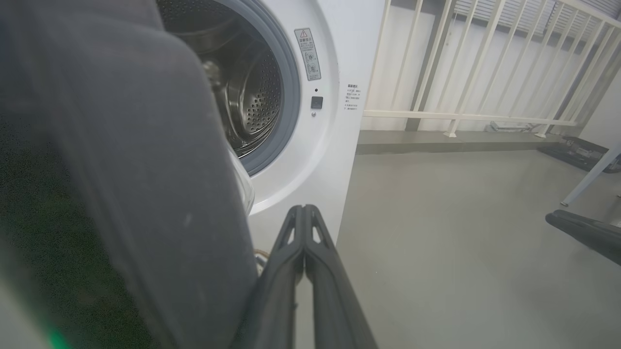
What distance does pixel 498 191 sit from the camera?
3.875 feet

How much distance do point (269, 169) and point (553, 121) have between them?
89.09 inches

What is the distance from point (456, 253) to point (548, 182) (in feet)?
3.486

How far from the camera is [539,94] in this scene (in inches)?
60.76

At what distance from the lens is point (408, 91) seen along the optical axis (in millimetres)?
1483

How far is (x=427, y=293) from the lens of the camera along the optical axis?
0.635 meters

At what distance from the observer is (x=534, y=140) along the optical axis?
1699 millimetres

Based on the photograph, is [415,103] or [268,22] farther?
[415,103]

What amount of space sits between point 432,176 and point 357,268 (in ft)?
2.634

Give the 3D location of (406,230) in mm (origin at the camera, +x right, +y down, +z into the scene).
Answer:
(349, 218, 861)

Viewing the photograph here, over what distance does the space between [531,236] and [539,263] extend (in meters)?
0.154

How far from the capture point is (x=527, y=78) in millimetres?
1452

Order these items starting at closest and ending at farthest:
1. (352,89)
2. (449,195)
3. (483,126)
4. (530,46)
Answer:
(352,89), (449,195), (530,46), (483,126)

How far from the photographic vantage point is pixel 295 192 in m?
0.514

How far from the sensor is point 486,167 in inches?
56.10

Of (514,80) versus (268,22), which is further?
(514,80)

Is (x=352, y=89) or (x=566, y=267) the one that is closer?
(x=352, y=89)

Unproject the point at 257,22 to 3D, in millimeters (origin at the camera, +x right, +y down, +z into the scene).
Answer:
(-76, -218, 354)

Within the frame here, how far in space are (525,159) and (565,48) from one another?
0.729m

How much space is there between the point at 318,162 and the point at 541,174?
1668 mm

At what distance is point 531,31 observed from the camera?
1286 millimetres

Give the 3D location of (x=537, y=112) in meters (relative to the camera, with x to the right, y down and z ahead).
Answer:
(1.604, -0.403, 1.624)

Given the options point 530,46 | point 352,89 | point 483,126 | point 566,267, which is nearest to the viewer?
point 352,89
